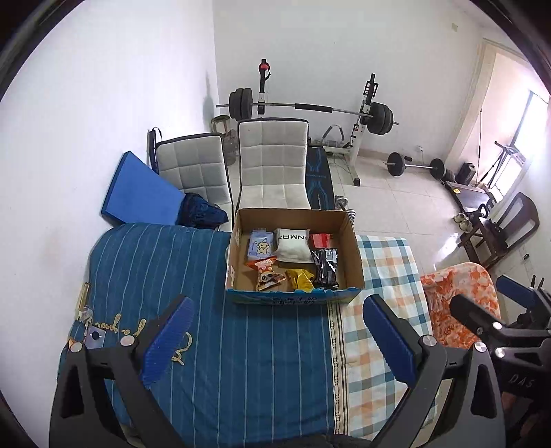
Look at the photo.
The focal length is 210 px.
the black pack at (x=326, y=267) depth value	58.1 cm
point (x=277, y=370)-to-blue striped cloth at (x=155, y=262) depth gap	14.0 cm
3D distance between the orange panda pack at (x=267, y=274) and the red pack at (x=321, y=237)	20.7 cm
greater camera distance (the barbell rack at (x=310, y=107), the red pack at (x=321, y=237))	the barbell rack
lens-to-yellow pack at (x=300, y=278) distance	54.4 cm
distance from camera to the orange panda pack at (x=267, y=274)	54.9 cm
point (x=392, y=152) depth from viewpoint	222.2 cm
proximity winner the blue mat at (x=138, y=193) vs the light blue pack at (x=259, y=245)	the light blue pack
